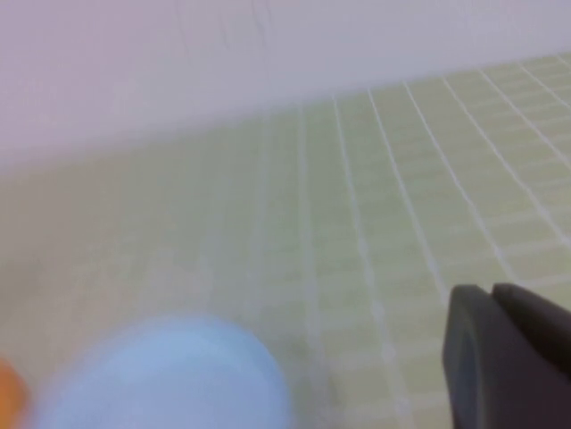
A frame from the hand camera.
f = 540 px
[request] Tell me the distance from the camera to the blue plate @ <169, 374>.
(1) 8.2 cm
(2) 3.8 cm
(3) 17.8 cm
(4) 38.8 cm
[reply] 4
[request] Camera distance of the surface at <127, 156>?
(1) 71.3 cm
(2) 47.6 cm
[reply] 1
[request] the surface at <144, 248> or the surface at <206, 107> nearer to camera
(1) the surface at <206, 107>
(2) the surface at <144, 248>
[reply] 2
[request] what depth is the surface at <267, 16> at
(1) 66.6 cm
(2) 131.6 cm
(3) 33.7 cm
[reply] 1
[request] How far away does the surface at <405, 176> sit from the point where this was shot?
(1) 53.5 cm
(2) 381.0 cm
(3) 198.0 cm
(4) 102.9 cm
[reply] 1
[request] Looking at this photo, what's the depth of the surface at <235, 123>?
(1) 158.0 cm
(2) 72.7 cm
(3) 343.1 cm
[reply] 2
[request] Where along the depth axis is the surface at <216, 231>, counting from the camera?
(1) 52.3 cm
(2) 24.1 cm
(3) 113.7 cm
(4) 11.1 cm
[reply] 1
